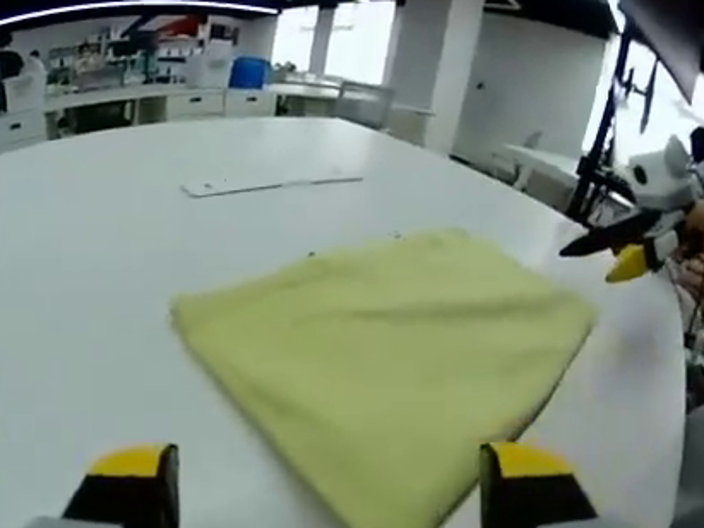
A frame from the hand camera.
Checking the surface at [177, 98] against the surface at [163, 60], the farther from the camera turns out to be the surface at [163, 60].
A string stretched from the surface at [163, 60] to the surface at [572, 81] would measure 594 centimetres.
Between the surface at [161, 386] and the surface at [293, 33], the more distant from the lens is the surface at [293, 33].
